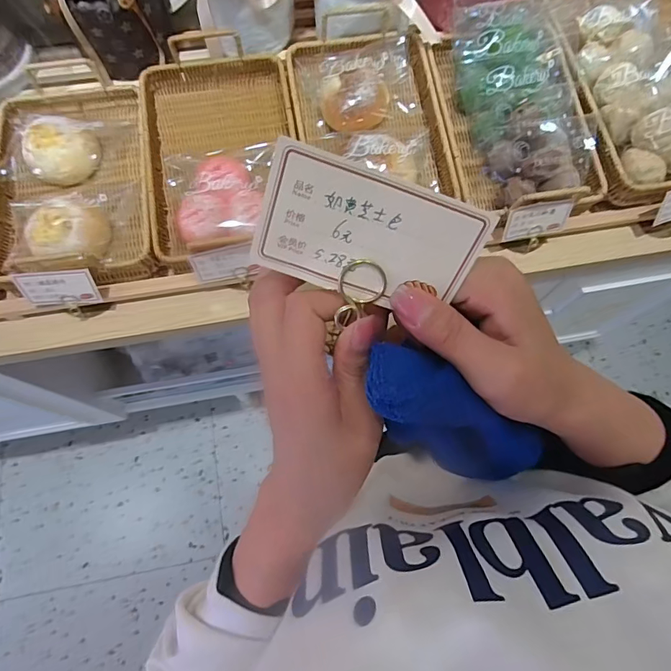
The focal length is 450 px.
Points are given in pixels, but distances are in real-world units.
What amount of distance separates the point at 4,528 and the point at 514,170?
1505 millimetres

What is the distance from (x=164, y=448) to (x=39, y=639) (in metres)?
0.538

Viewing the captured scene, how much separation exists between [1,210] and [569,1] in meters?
0.882

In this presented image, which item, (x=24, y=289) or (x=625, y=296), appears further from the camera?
(x=625, y=296)

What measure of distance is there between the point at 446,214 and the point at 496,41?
578 mm

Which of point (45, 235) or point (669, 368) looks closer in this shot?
point (45, 235)

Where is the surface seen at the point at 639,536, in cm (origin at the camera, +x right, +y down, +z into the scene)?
(12.8, 8.4, 18.9)

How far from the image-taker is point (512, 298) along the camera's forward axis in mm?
193

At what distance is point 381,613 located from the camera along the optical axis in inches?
6.99

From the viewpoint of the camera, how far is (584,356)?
143.6 cm

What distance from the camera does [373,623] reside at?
6.91 inches

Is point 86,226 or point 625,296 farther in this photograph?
point 625,296

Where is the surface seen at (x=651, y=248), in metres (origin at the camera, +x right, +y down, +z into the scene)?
(0.478, -0.133, 0.682)

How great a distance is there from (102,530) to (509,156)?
134.9cm

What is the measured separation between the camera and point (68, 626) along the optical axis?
1.168 meters

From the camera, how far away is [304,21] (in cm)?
72.4

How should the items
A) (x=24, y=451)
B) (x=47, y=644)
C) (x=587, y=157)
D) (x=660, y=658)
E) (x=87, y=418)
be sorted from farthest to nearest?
(x=24, y=451), (x=47, y=644), (x=87, y=418), (x=587, y=157), (x=660, y=658)

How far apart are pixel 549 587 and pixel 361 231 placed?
0.533 ft

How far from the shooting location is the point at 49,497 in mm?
1265

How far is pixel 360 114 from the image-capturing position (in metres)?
0.629

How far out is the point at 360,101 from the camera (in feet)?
2.042

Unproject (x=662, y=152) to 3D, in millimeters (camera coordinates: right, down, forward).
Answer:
(450, -252, 621)

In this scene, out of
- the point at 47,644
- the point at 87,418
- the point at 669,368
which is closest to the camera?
the point at 87,418
